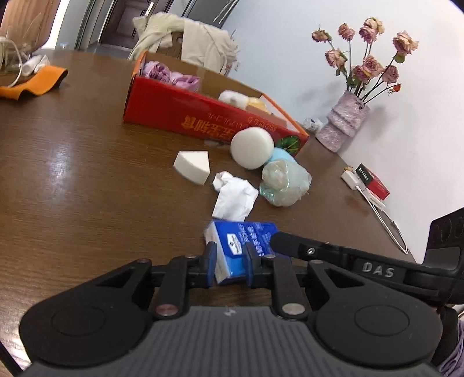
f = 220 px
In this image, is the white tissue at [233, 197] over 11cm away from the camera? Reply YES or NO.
YES

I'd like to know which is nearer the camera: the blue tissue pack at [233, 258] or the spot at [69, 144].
blue tissue pack at [233, 258]

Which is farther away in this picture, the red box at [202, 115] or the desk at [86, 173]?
red box

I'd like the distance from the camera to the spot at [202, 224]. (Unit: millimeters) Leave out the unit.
210

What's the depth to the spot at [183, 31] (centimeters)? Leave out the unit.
86

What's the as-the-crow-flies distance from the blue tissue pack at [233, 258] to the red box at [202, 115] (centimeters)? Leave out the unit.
22

